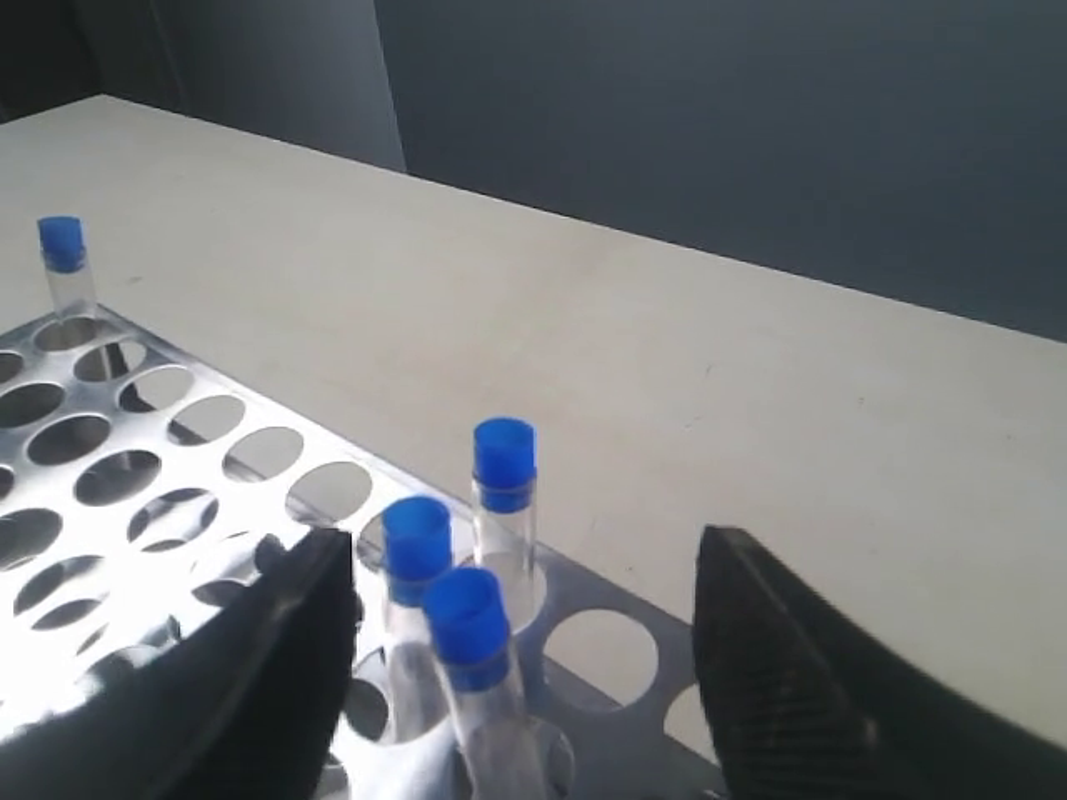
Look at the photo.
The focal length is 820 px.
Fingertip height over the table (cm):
12.3
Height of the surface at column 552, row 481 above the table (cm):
0.0
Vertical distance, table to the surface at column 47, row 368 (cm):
8.5
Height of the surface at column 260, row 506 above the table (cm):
8.4
